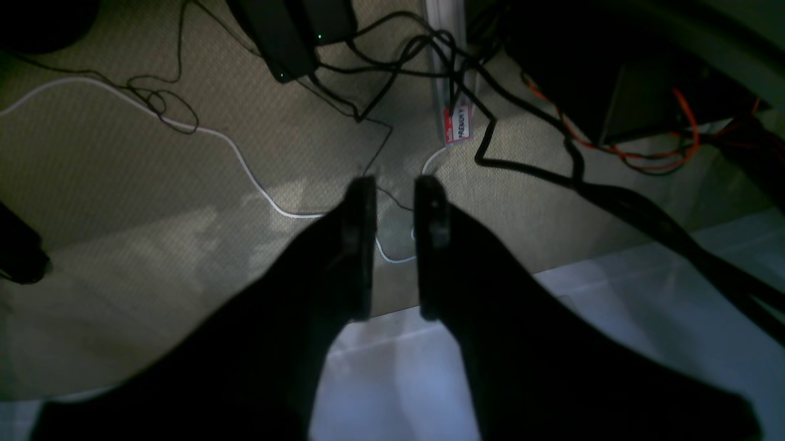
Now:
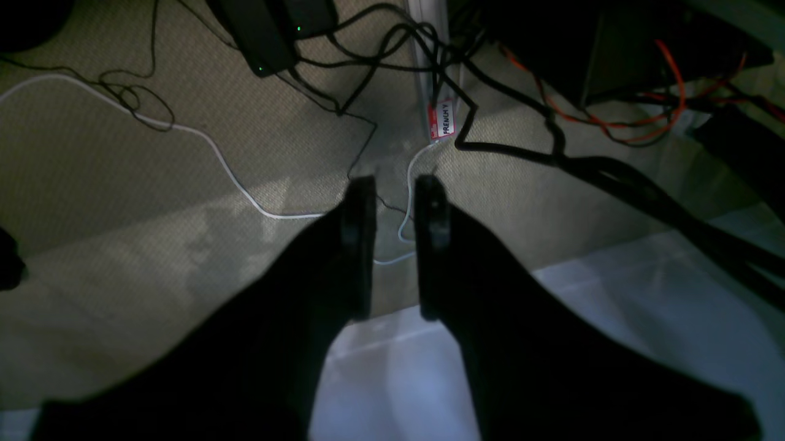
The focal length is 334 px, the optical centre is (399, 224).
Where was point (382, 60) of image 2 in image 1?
[400, 66]
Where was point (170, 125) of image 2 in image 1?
[195, 128]
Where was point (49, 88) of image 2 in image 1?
[80, 92]
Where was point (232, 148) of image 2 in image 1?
[252, 150]
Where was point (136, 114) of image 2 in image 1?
[162, 117]
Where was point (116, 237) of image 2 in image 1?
[140, 234]
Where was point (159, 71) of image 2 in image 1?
[184, 77]
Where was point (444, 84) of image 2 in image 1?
[461, 94]
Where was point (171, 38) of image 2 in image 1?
[196, 44]
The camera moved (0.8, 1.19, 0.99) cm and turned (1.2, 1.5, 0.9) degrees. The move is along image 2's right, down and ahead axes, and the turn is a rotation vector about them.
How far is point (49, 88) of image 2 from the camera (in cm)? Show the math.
Same point in image 1: (80, 92)
Lens distortion: too large to triangulate
Depth ~ 36.5 cm
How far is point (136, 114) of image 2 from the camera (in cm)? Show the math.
Same point in image 1: (162, 117)
Lens distortion: small
Without the rotation = (162, 117) rotated by (-1.2, -1.5, -0.9) degrees = (149, 127)
Parallax in x = 149 - 136 = 13 px
Pixels from centre = 149 - 399 = -250 px
Depth = (focal length * move right - pixels from centre * move ahead) / parallax = (334 * 0.8 - (-250) * 0.99) / 13 = (267.2 - (-247.5)) / 13 = 514.7 / 13 = 39.6 cm
